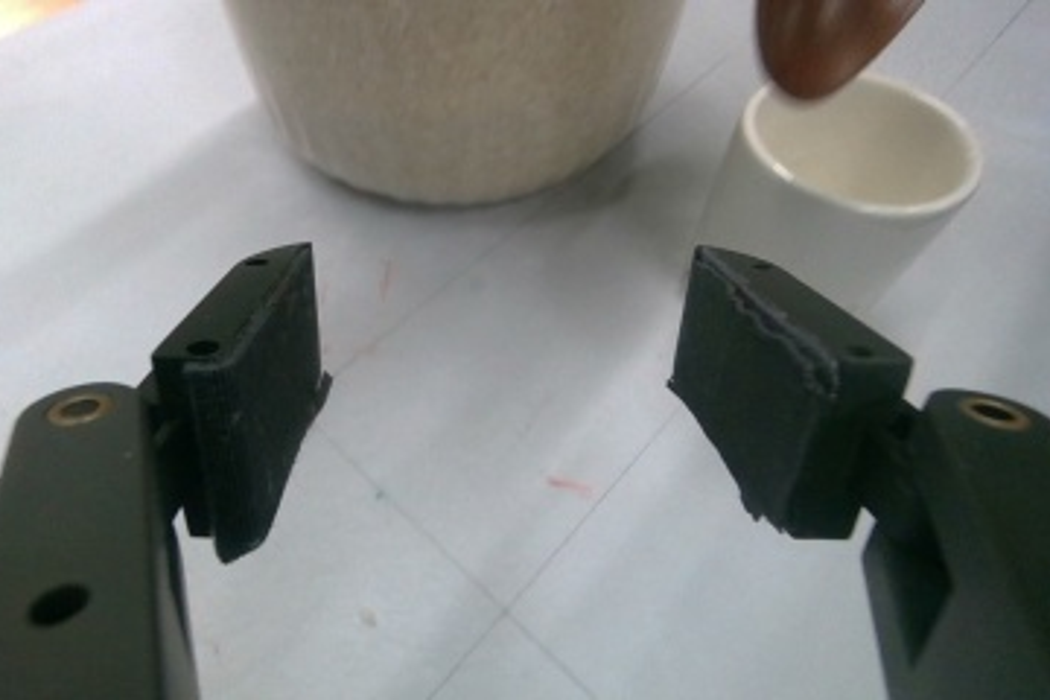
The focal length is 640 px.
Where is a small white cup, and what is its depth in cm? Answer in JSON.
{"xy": [850, 170], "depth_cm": 20.9}
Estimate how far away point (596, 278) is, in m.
0.239
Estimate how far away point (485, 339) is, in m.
0.224
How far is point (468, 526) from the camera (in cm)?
18.7
